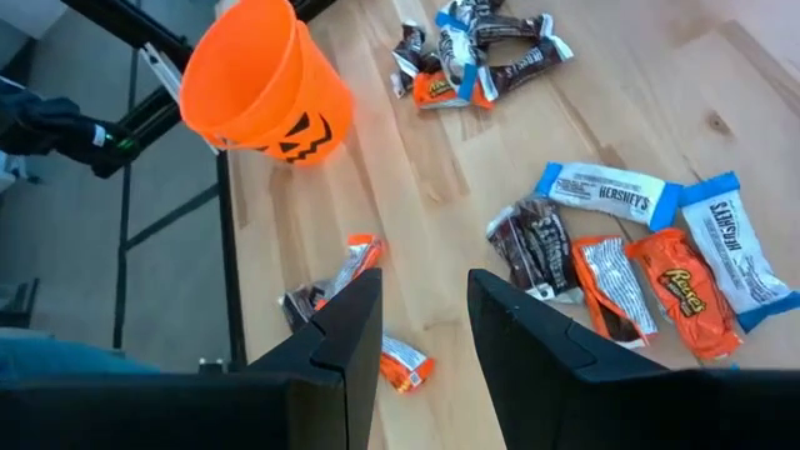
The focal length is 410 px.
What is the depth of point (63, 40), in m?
4.021
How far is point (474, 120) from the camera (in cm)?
36.4
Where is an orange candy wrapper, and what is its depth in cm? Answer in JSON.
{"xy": [693, 300], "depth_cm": 23.9}
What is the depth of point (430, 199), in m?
0.364
